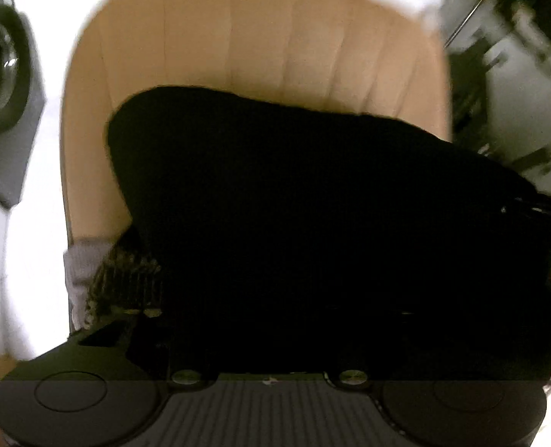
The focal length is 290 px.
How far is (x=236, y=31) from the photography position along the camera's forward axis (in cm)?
19.8

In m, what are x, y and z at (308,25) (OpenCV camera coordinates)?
(0.030, -0.182, 0.215)

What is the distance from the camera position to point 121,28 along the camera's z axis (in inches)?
6.40

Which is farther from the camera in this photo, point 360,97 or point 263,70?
point 360,97

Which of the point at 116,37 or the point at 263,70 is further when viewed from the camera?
the point at 263,70

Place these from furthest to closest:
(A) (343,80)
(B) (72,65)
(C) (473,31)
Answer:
(C) (473,31), (A) (343,80), (B) (72,65)

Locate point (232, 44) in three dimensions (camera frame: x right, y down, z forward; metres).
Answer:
(-0.035, -0.149, 0.203)

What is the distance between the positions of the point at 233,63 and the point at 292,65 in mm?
54

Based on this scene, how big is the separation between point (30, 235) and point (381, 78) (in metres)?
1.113

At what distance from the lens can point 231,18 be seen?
0.192m

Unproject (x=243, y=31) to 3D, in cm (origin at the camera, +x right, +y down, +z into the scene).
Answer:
(-2.6, -16.2, 20.1)

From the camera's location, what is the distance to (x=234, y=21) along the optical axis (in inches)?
7.63

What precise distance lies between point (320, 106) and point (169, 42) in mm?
147

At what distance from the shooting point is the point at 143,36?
0.565ft

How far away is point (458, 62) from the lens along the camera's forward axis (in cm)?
106.0

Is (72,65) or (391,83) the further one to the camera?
(391,83)

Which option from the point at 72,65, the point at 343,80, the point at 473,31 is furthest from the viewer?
the point at 473,31

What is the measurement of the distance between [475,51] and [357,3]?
1.299m

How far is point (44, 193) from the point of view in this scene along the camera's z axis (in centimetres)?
81.5

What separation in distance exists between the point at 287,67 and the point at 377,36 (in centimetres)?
11.3

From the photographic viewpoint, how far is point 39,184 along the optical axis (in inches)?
32.21

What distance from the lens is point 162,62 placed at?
0.189 meters

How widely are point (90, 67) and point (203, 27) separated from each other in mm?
97
